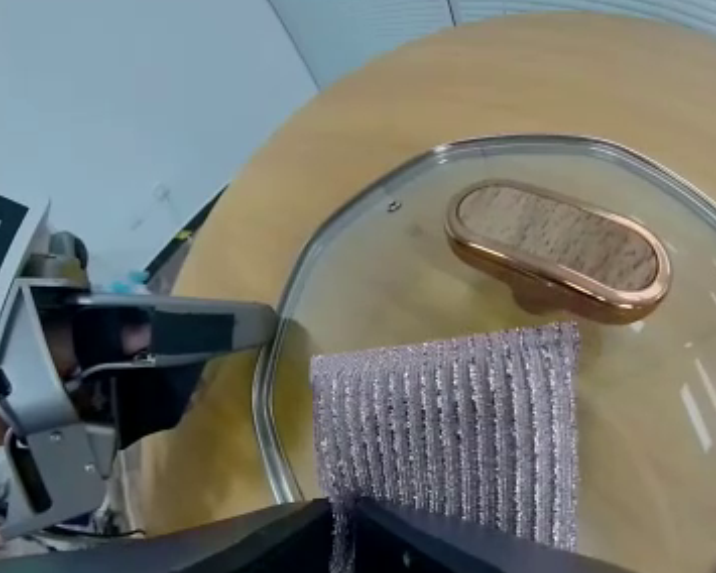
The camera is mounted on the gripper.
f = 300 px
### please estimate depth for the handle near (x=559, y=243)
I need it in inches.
3.2 in

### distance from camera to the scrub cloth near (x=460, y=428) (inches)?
3.6 in

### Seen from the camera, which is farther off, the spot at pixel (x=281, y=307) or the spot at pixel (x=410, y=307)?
The spot at pixel (x=281, y=307)

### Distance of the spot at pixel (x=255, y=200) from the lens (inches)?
12.3 in

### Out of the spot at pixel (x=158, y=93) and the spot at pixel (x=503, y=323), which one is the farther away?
The spot at pixel (x=158, y=93)

